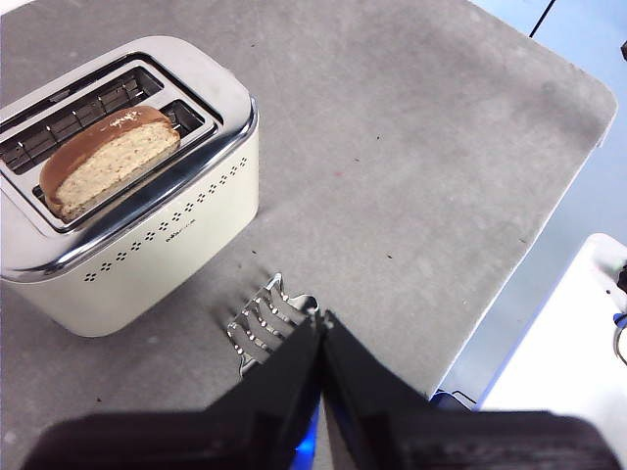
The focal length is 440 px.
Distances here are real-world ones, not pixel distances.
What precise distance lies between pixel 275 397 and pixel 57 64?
70.5 cm

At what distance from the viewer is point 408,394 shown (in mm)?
85

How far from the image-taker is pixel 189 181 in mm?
365

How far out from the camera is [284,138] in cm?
62.2

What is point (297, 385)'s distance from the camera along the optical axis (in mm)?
88

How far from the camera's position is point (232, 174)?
1.354 feet

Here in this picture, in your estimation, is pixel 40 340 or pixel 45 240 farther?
pixel 40 340

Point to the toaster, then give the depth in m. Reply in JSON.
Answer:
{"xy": [148, 245], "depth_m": 0.376}

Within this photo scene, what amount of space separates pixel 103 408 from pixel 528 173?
1.992 ft

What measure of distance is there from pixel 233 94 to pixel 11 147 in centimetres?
18.7

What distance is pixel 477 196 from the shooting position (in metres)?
0.612

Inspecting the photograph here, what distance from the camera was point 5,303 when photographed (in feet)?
1.554

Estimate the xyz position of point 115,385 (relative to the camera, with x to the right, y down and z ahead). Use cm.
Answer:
(-20.7, 15.1, 44.9)

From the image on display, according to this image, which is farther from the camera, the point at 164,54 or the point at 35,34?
the point at 35,34

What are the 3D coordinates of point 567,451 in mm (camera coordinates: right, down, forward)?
(29, 25, 52)

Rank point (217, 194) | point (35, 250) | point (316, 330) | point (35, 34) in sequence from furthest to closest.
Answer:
1. point (35, 34)
2. point (217, 194)
3. point (35, 250)
4. point (316, 330)

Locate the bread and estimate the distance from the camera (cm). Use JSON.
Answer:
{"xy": [111, 160], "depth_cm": 31.5}

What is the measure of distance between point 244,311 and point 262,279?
0.044 m

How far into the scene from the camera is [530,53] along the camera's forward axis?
766 millimetres

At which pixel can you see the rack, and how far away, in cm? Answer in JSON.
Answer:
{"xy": [265, 323], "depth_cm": 49.2}
